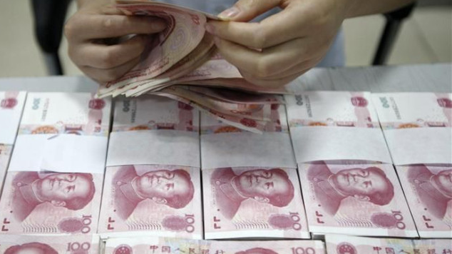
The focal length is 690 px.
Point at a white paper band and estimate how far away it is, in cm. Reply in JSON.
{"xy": [339, 144], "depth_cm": 55.1}
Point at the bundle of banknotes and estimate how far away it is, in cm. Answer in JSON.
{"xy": [191, 69], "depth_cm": 54.3}
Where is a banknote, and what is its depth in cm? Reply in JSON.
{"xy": [354, 200], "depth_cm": 51.8}
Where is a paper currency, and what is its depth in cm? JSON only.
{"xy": [51, 171], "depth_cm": 53.5}
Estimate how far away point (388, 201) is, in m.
0.518
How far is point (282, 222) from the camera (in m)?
0.506
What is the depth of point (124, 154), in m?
0.545
